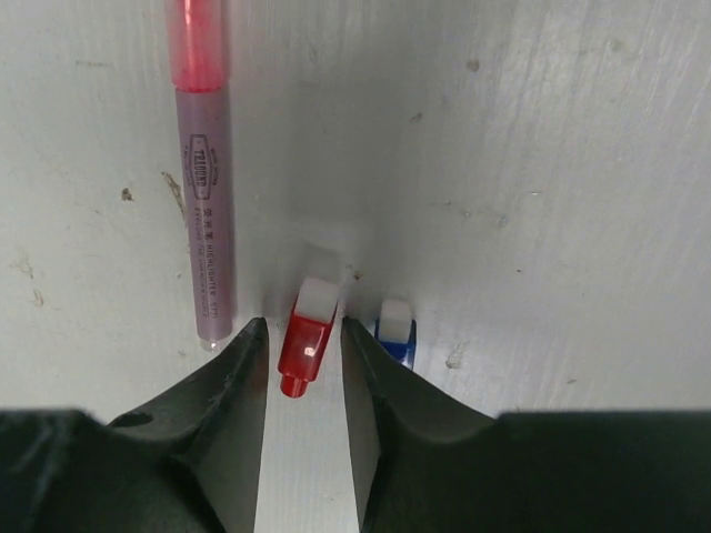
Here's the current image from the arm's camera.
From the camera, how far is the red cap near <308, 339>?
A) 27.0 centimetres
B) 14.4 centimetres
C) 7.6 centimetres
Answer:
B) 14.4 centimetres
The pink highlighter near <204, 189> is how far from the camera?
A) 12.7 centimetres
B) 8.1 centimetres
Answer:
A) 12.7 centimetres
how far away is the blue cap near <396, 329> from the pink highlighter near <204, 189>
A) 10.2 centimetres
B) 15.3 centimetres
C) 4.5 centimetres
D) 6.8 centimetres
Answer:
D) 6.8 centimetres
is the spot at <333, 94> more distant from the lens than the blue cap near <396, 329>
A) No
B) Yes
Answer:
A) No
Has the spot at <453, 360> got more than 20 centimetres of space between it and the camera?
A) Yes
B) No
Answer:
B) No
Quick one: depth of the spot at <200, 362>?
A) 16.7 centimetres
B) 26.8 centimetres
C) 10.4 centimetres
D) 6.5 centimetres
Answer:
A) 16.7 centimetres
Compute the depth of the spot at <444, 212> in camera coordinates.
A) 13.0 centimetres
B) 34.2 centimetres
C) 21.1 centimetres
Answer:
A) 13.0 centimetres
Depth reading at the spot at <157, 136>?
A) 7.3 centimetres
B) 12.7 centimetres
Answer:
B) 12.7 centimetres
